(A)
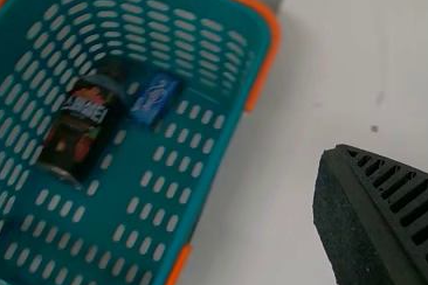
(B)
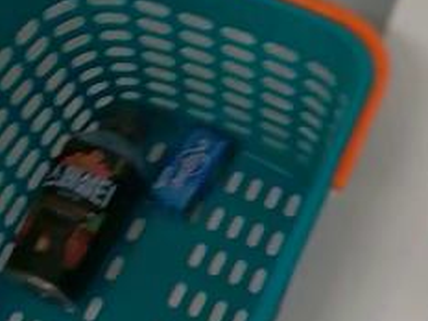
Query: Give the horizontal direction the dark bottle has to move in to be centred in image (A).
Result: right
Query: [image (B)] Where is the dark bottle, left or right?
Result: left
